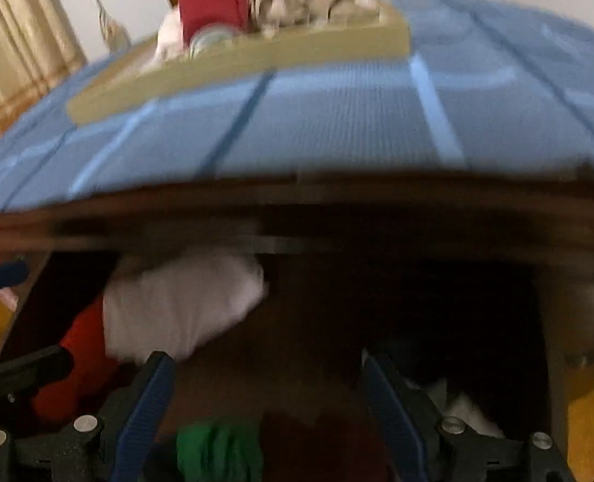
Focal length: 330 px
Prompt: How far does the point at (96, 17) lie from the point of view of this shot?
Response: ~37.7 in

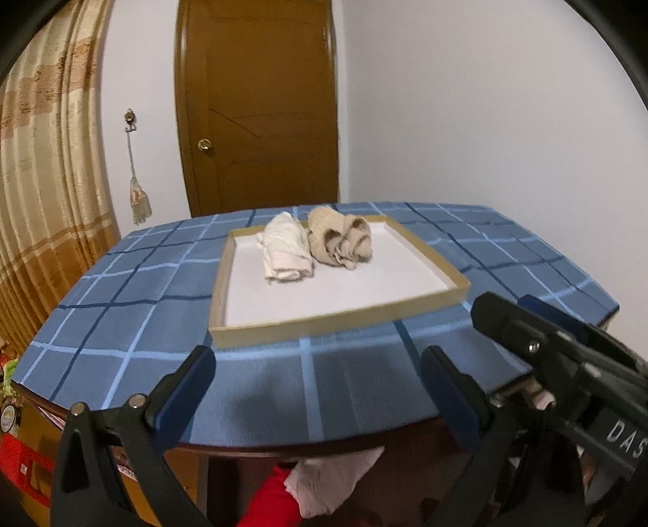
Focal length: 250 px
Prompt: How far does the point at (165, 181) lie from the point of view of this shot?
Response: ~40.7 in

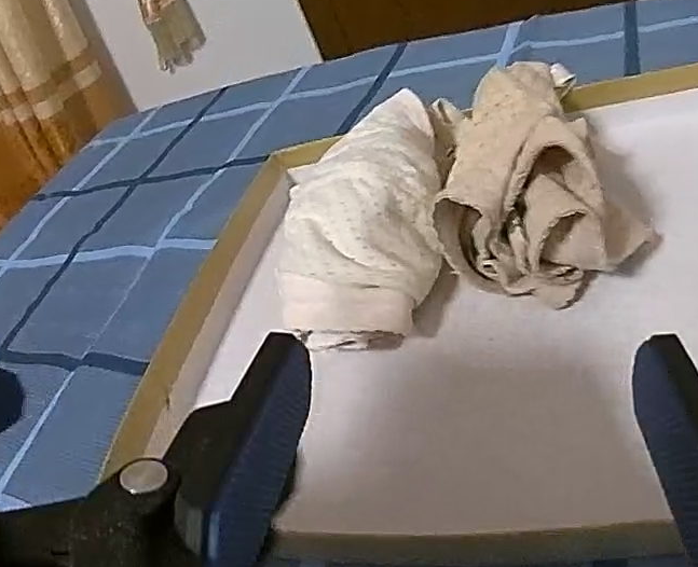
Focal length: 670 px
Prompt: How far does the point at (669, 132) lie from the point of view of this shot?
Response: ~12.7 in

